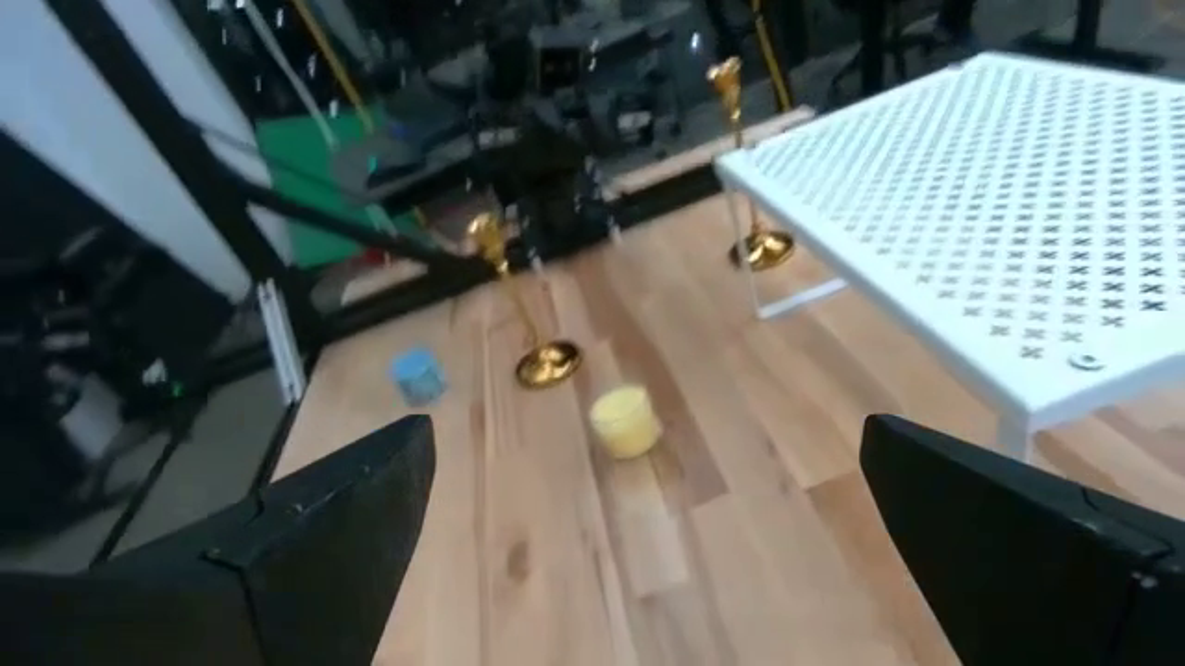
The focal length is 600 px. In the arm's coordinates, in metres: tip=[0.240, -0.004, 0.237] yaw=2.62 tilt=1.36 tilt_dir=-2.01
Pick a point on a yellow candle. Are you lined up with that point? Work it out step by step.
Yellow candle: at (626, 426)
Where the gripper would land if lowered straight down: below the image
Offset right in the image ~ -0.066 m
Offset up in the image ~ 0.250 m
Image right, in the arm's axes = (cos(yaw), sin(yaw)) = (cos(2.62), sin(2.62)) = (-0.867, 0.498)
Image up, in the arm's axes = (-sin(yaw), cos(yaw)) = (-0.498, -0.867)
Move = offset right * image right + offset up * image up = -0.066 * (-0.867, 0.498) + 0.250 * (-0.498, -0.867) = (-0.067, -0.250) m
Goal = tip + move = (0.240, -0.004) + (-0.067, -0.250) = (0.173, -0.254) m
Length of the move = sqrt((-0.067)**2 + (-0.250)**2) = 0.259 m
Lined up (within 0.02 m)? 0.259 >= 0.02, so no
